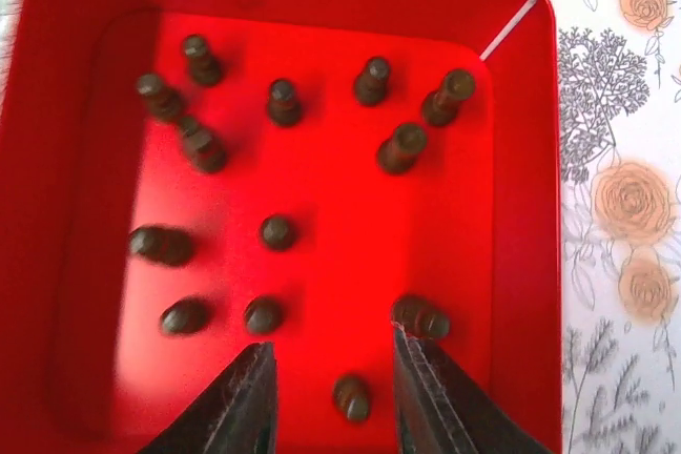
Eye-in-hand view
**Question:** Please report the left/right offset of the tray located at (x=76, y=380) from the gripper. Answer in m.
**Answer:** That's 0.11 meters to the left.

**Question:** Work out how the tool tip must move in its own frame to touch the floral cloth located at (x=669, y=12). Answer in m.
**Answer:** It's 0.17 meters to the right, 0.06 meters up and 0.19 meters forward.

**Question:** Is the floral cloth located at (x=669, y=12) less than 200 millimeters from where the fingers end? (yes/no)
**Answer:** no

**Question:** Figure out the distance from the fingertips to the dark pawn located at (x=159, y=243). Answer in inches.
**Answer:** About 4 inches.

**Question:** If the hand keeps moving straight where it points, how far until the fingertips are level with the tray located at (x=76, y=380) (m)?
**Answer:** Roughly 0.06 meters ahead of the tips.

